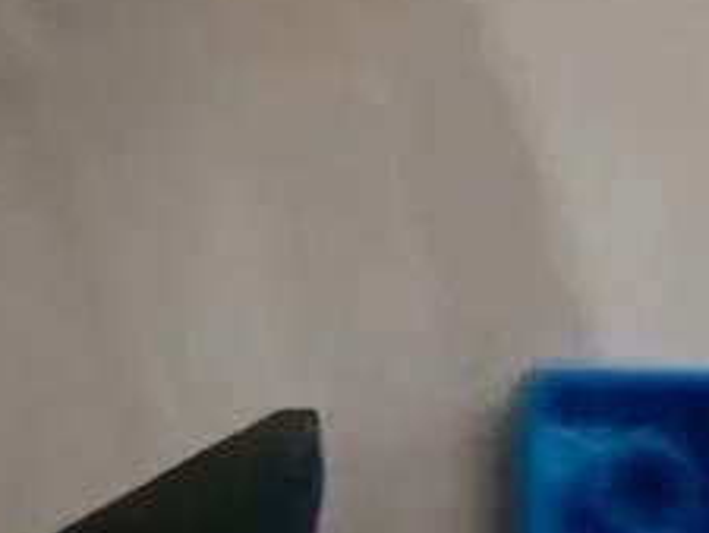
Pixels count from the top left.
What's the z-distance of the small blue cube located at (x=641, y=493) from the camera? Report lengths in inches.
approximately 5.2 in
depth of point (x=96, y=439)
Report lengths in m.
approximately 0.149 m
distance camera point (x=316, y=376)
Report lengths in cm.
approximately 15.3 cm
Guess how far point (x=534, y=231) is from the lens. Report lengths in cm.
approximately 16.4 cm
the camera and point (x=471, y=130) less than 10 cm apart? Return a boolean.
false
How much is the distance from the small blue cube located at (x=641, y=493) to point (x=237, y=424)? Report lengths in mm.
approximately 58 mm
